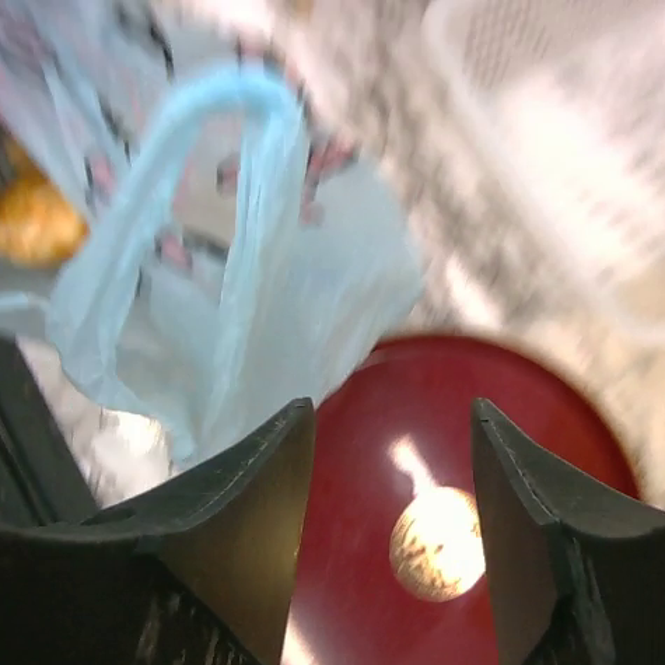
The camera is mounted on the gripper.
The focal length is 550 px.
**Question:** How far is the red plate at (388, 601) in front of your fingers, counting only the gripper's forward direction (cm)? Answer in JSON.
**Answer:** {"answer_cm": 2.3}

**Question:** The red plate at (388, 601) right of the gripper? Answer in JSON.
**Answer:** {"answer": false}

